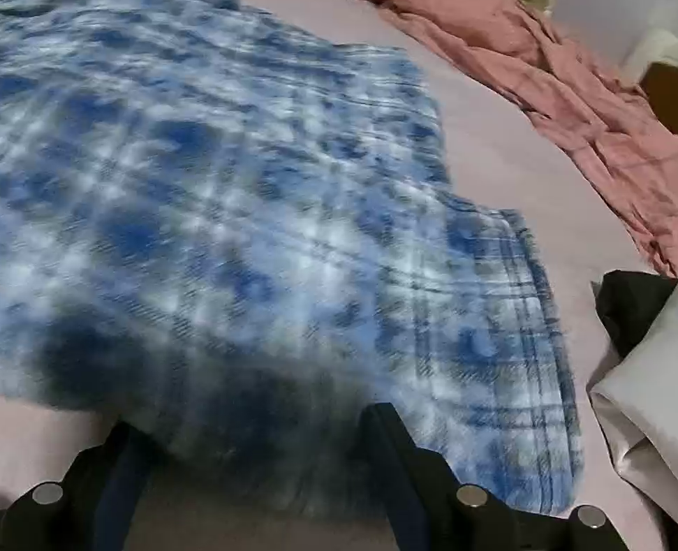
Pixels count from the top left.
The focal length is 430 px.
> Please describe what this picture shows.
A dark two-fingered gripper is positioned at a blue-and-white plaid cloth item lying on a pale pink surface, with a crumpled pinkish-red cloth and some white and black material to the right.
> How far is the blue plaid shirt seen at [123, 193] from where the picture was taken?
0.130 m.
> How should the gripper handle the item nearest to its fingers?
Pinch an edge and lift gently.
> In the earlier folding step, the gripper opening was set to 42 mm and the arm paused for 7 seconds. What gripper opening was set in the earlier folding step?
The gripper opening was set to 42 mm.
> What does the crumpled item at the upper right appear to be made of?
It appears to be made of soft, thin fabric.
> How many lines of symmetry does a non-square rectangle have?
Two lines of symmetry.
